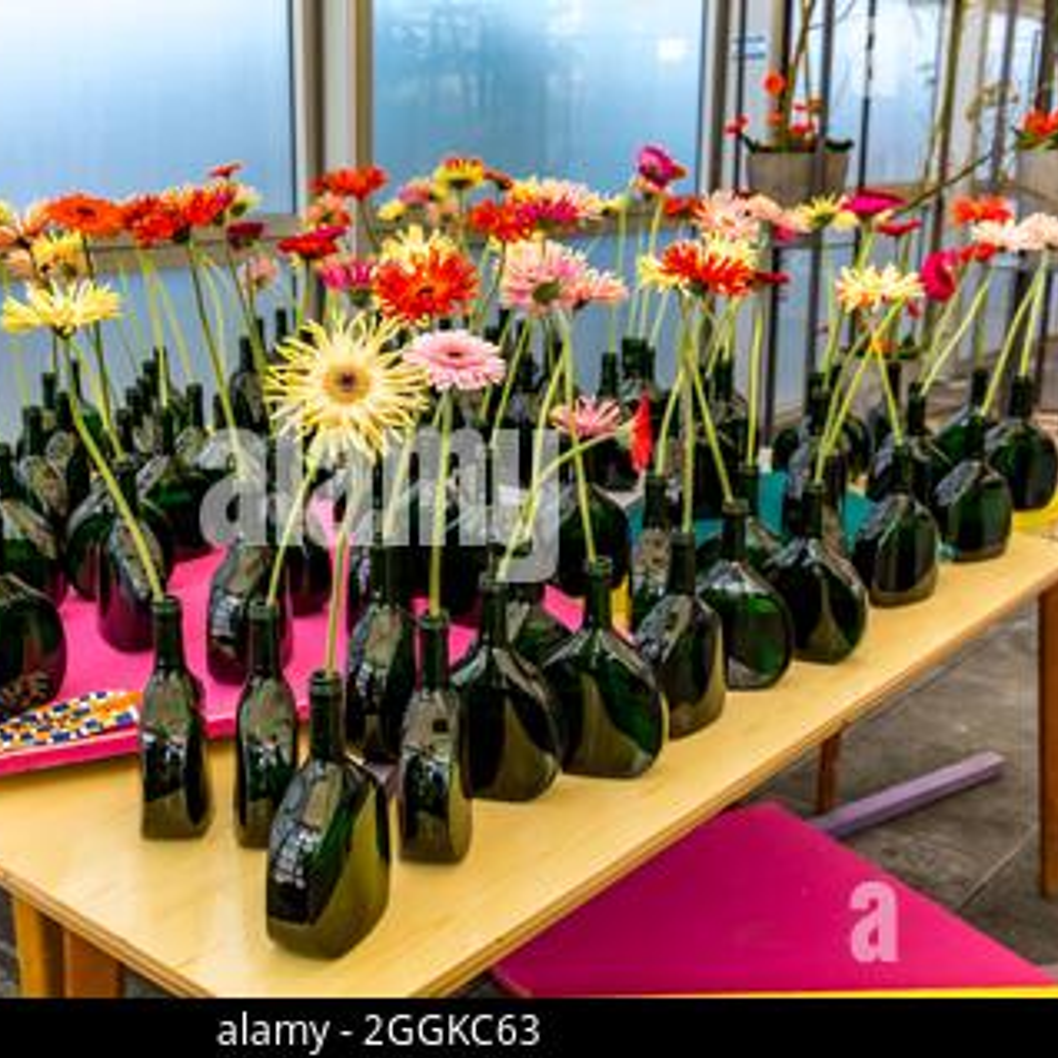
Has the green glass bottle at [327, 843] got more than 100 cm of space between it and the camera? yes
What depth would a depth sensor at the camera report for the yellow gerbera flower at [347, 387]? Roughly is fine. approximately 172 cm
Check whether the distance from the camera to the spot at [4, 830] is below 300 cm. yes
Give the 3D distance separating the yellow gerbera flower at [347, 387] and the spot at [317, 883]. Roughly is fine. approximately 40 cm
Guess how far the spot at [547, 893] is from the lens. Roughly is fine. approximately 181 cm
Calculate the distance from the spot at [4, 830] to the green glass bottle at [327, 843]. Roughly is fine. approximately 36 cm
